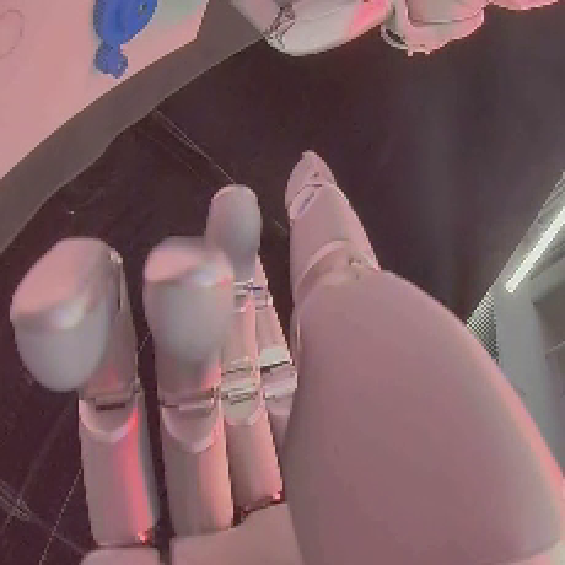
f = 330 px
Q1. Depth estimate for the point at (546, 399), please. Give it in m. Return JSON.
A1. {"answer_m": 1.83}

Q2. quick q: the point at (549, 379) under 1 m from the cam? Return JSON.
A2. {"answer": false}

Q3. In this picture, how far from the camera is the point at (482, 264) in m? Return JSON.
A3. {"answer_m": 1.09}

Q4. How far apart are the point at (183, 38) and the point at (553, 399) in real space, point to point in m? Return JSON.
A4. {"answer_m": 2.82}

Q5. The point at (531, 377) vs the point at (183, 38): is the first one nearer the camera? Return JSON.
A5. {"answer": false}

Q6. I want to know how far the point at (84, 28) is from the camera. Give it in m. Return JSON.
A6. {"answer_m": 0.19}

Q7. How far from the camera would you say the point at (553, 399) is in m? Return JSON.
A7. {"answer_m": 1.90}

